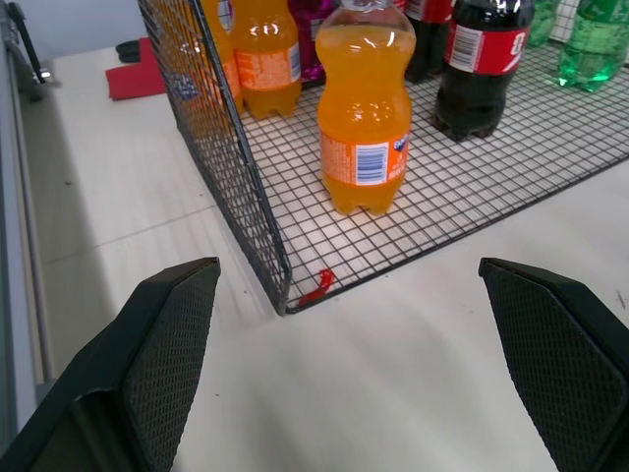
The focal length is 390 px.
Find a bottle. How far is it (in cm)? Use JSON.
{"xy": [366, 41], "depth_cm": 21.8}
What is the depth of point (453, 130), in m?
0.356
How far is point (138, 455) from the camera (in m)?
0.062
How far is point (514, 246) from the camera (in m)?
0.266
